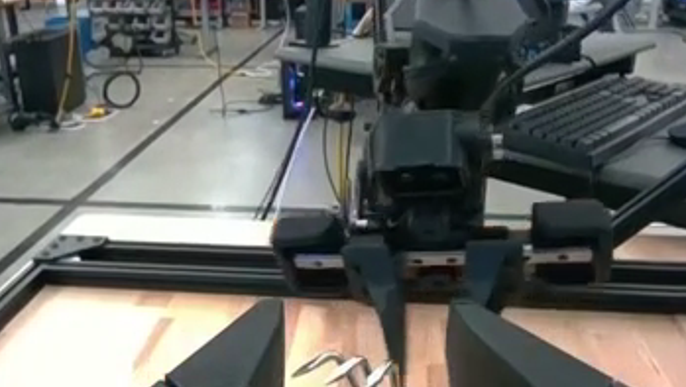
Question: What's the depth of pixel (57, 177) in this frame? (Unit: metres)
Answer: 3.379

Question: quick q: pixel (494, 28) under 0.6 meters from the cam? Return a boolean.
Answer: true

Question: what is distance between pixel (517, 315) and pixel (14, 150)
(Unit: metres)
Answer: 3.895

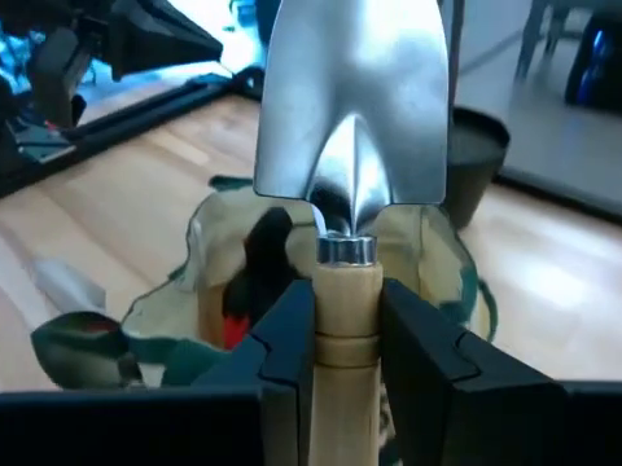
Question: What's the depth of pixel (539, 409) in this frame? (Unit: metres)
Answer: 0.043

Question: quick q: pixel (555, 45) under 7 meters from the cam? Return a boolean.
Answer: true

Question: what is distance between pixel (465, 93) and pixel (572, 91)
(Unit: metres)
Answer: 0.619

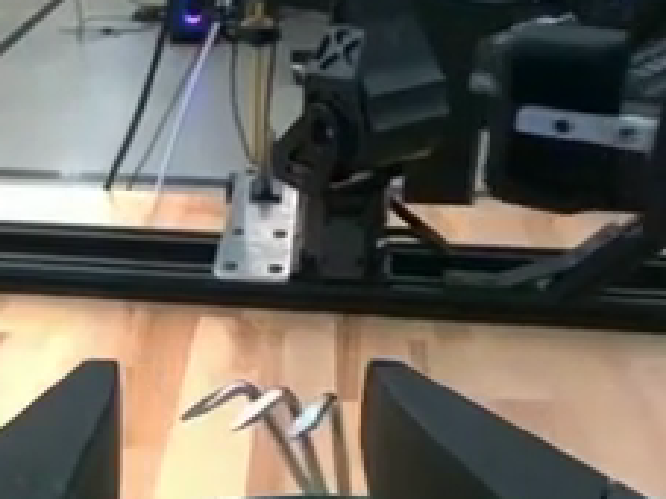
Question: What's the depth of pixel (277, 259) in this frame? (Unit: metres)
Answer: 0.640

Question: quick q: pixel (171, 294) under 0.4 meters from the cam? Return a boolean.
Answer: false

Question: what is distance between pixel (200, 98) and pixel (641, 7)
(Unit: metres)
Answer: 3.338

